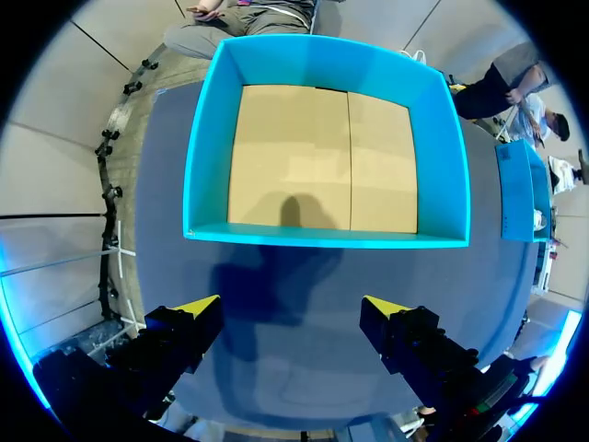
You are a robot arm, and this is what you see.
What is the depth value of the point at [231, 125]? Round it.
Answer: 12 inches
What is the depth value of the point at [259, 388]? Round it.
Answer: 14 inches
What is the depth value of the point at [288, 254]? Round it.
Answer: 13 inches
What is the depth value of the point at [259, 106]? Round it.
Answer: 12 inches
